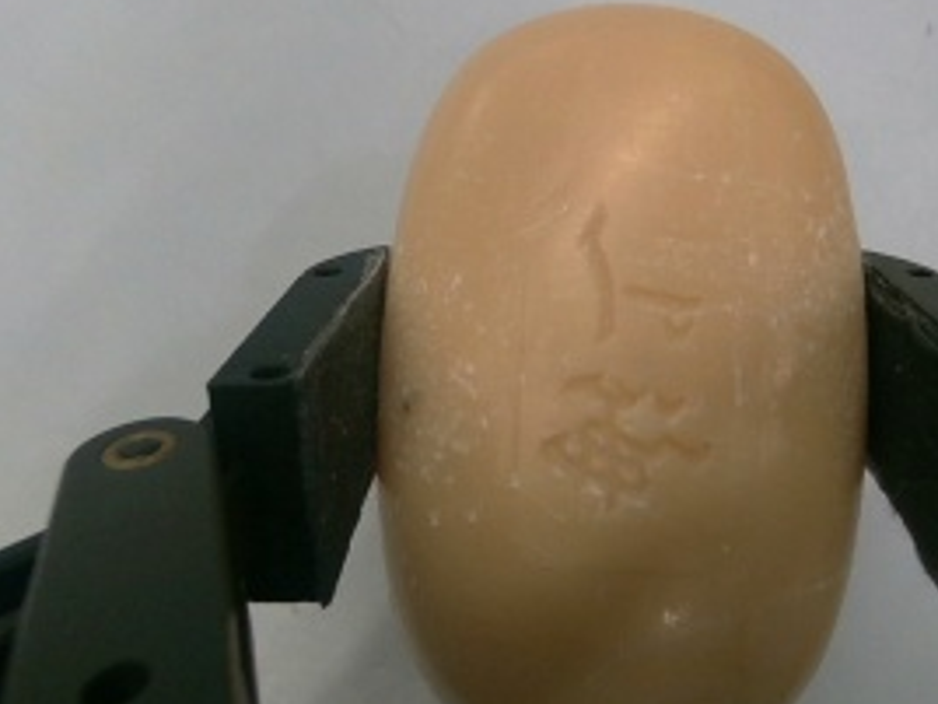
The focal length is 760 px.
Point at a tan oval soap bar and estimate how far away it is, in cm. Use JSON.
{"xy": [624, 330], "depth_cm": 7.6}
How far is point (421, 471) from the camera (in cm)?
7.9
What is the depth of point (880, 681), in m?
0.130
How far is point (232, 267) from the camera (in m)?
0.143
